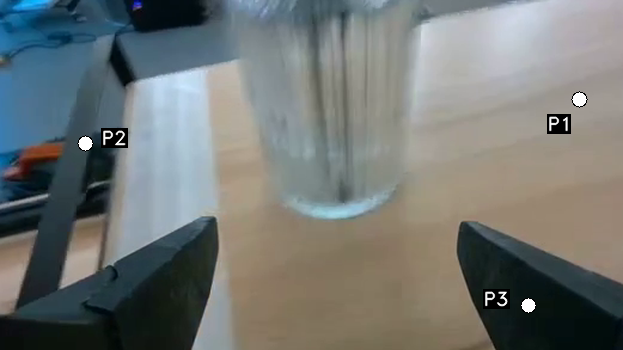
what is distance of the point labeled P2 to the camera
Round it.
17 cm
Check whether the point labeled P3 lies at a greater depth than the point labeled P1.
Nope
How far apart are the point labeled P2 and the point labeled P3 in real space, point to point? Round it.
18 cm
